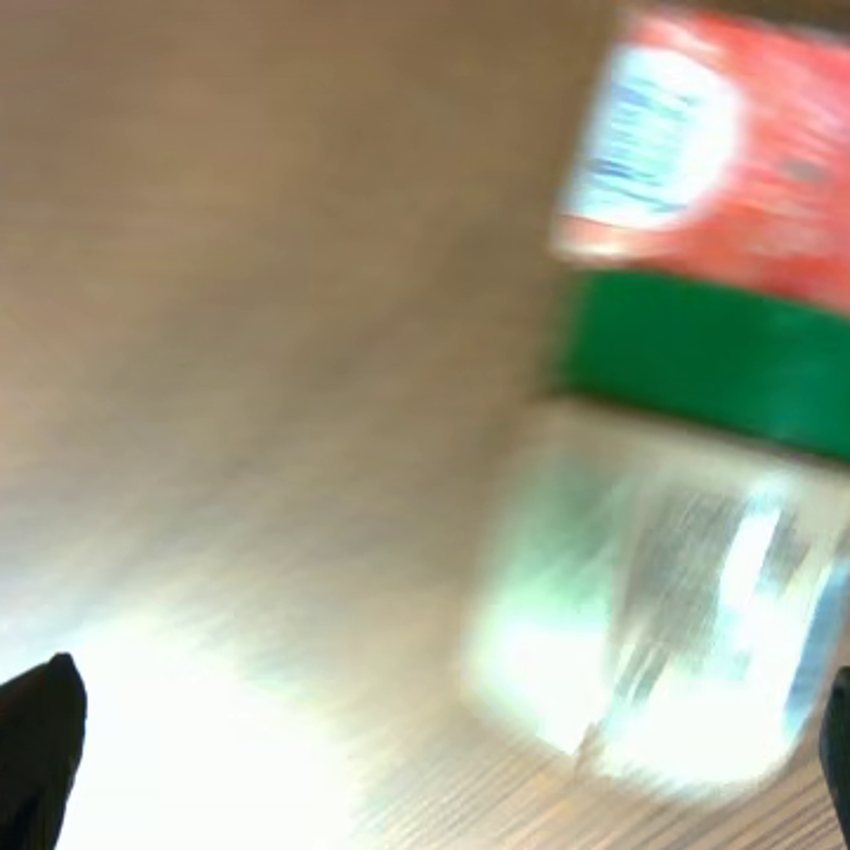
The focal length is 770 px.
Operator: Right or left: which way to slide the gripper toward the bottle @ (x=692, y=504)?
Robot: Right
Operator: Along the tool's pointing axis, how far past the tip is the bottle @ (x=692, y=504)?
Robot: 0.079 m
